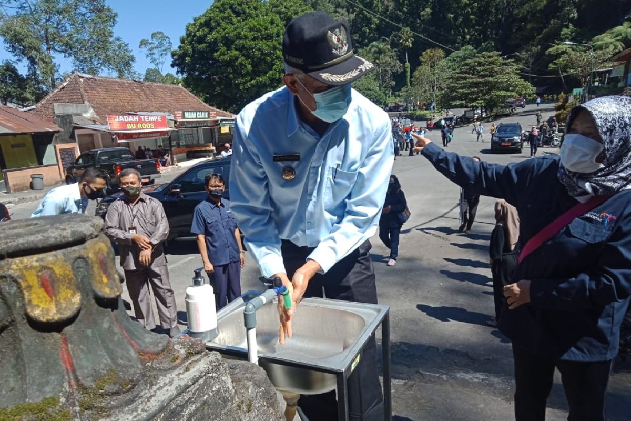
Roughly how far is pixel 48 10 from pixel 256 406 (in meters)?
37.7

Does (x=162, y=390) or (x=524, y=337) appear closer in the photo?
(x=162, y=390)

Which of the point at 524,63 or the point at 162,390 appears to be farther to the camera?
the point at 524,63

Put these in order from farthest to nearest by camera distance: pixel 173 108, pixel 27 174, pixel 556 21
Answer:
1. pixel 556 21
2. pixel 173 108
3. pixel 27 174

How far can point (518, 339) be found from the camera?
2.19 metres

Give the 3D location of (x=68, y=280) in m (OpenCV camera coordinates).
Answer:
(-0.64, 0.18, 1.15)

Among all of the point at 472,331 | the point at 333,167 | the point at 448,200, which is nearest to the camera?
the point at 333,167

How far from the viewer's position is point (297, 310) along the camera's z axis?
2.14 meters

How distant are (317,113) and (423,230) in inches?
310

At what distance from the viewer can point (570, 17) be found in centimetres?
4684

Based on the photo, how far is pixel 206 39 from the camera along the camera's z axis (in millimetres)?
32156

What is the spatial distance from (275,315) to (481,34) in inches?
2579

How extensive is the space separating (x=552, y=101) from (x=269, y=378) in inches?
2224

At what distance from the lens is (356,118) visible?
1978 millimetres

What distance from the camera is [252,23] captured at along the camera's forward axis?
31328mm

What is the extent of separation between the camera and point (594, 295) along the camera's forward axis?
1.88 meters

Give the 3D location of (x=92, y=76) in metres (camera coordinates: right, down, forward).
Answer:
(-13.00, -7.79, 25.77)

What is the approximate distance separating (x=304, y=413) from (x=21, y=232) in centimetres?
158

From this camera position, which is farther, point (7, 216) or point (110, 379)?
point (7, 216)

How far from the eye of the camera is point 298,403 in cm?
221

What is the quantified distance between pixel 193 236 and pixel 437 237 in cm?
487

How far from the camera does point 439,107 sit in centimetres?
4956

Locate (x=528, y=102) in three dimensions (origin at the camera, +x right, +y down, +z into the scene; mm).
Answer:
(25091, -12685, 52188)
